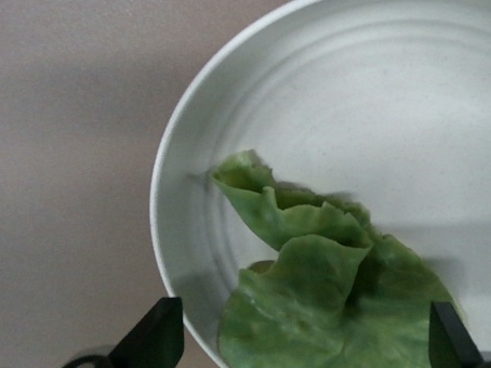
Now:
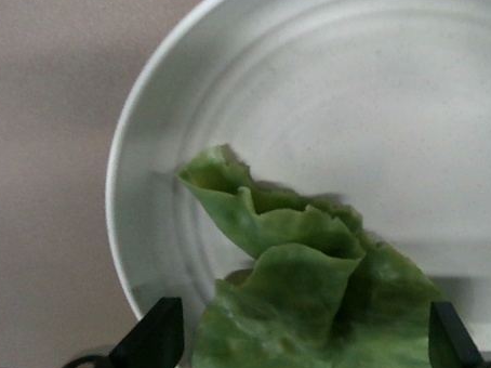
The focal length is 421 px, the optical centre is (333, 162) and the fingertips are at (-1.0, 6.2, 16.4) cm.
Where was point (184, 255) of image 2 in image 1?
[212, 248]
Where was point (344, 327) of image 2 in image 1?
[354, 310]
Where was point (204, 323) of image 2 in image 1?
[229, 308]
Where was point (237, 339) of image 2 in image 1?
[258, 322]
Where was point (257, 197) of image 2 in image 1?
[279, 195]
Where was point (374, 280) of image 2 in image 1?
[381, 268]
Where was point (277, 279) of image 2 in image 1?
[296, 267]
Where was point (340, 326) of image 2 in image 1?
[351, 310]
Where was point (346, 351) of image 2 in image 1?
[356, 332]
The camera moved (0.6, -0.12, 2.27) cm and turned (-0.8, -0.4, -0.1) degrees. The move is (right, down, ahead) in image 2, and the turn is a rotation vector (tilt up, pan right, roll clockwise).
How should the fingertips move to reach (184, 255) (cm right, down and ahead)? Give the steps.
Match in image 1: (212, 248)
Lens distortion: small
Corrected for the turn = (212, 248) rotated by (0.8, 0.4, 0.1) degrees = (215, 242)
Shift in x = 215 - 184 = 31 px
Pixels from centre = 215 - 333 = -118 px
Depth = (focal length · move right - pixels from centre · move ahead) / shift = (421 · 0.6 - (-118) · 2.27) / 31 = (252.6 - (-267.86)) / 31 = 520.46 / 31 = 16.8 cm
Right of the camera = (x - centre x) · depth / focal length = (184 - 333) · 16.8 / 421 = -5.9 cm
Down from the camera = (y - centre y) · depth / focal length = (255 - 162) · 16.8 / 421 = 3.7 cm
From the fingertips = (right, down, depth) - fingertips = (-5.9, 3.7, 16.8) - (-1.0, 6.2, 16.4) = (-4.9, -2.5, 0.4) cm
Between the fingers? no
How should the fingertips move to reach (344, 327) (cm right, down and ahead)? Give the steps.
Match in image 1: (354, 310)
Lens distortion: small
Corrected for the turn = (354, 310) rotated by (0.8, 0.4, 0.1) degrees = (357, 304)
Shift in y = 304 - 327 = -23 px
Pixels from centre = 304 - 162 = 142 px
Depth = (focal length · move down - pixels from centre · move ahead) / shift = (421 · (-0.12) - 142 · 2.27) / (-23) = (-50.52 - 322.34) / (-23) = -372.86 / (-23) = 16.2 cm
Right of the camera = (x - centre x) · depth / focal length = (344 - 333) · 16.2 / 421 = 0.4 cm
Down from the camera = (y - centre y) · depth / focal length = (327 - 162) · 16.2 / 421 = 6.3 cm
From the fingertips = (right, down, depth) - fingertips = (0.4, 6.3, 16.2) - (-1.0, 6.2, 16.4) = (1.4, 0.1, -0.2) cm
Between the fingers? yes
